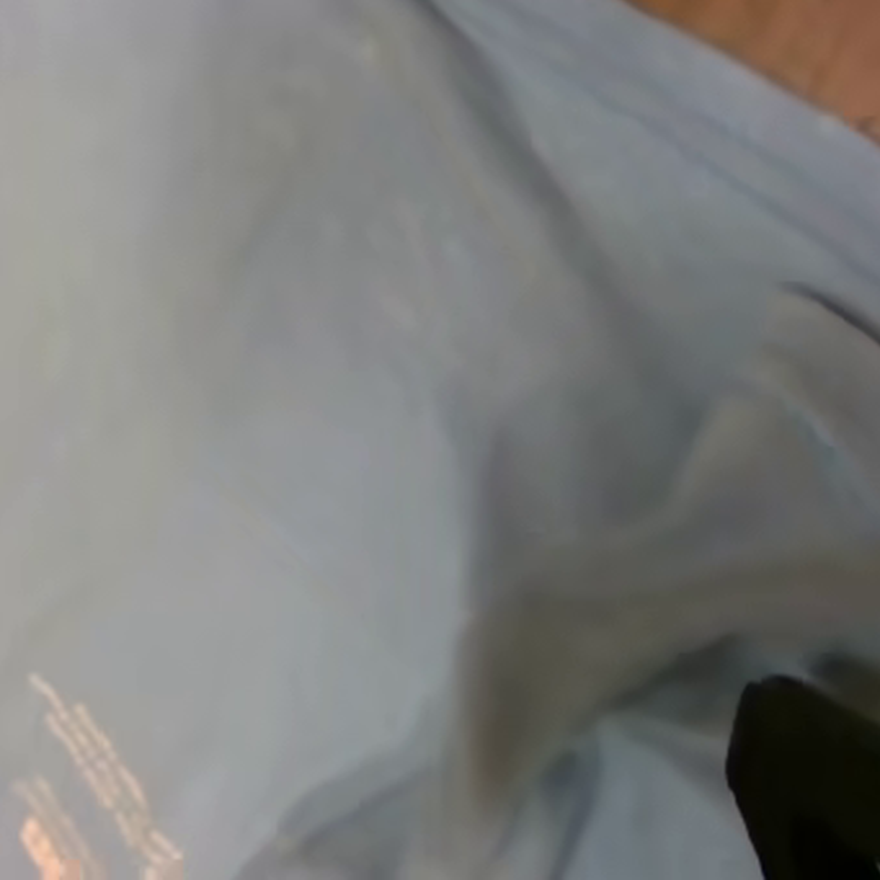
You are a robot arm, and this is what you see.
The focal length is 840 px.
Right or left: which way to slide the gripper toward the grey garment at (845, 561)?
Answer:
right
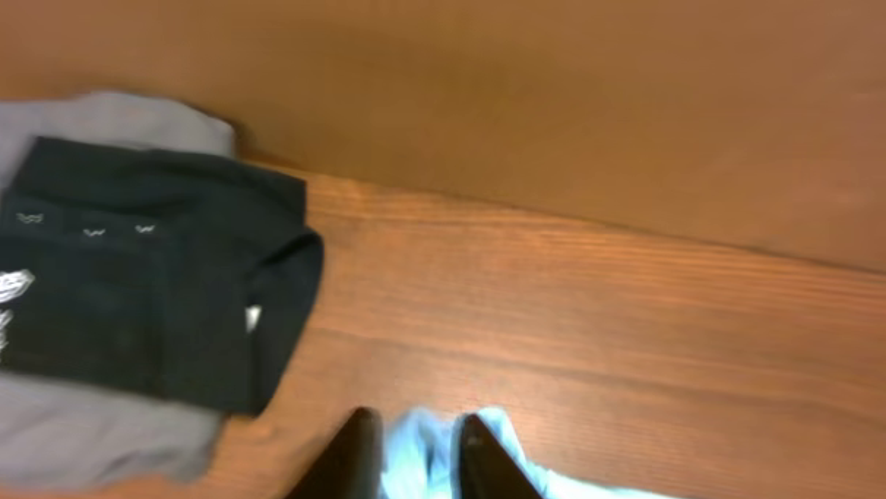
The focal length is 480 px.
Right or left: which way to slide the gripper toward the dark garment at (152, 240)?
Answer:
left
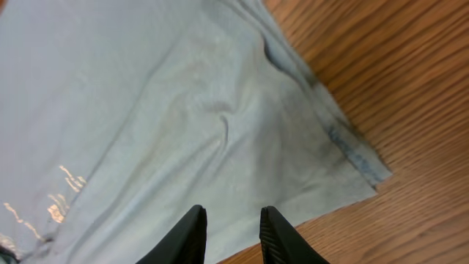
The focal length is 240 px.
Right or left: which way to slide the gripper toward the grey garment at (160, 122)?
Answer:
left
